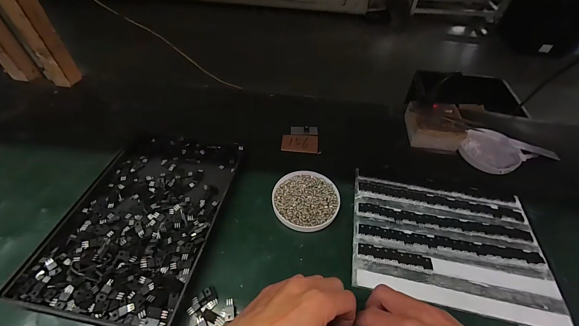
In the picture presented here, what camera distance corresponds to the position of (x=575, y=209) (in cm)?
40.8

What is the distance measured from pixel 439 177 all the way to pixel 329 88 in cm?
151.8

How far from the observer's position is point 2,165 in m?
0.446

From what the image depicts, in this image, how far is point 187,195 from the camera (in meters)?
0.405

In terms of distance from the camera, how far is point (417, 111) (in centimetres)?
50.6

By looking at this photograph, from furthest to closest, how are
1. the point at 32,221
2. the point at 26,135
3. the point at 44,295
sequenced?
1. the point at 26,135
2. the point at 32,221
3. the point at 44,295

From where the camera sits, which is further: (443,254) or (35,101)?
(35,101)

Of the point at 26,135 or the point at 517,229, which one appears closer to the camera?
the point at 517,229

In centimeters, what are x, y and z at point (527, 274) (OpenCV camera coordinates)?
(29.6, 13.9, 33.3)

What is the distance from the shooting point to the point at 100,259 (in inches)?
12.70

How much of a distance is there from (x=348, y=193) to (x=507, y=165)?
288 millimetres

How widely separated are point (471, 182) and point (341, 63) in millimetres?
1554

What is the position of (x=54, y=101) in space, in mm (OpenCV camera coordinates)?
(-491, -127, 571)

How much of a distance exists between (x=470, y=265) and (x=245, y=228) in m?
0.295

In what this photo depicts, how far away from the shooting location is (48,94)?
0.587 m

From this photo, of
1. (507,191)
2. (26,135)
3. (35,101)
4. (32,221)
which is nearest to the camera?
(32,221)

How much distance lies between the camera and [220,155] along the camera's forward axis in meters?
0.459

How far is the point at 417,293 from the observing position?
313 millimetres

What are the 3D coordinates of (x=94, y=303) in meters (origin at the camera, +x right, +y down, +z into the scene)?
(-0.213, 0.154, 0.299)

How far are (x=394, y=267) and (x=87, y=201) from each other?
430mm

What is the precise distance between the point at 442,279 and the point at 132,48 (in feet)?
6.707

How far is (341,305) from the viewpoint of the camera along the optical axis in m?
0.249

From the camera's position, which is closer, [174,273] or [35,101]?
[174,273]
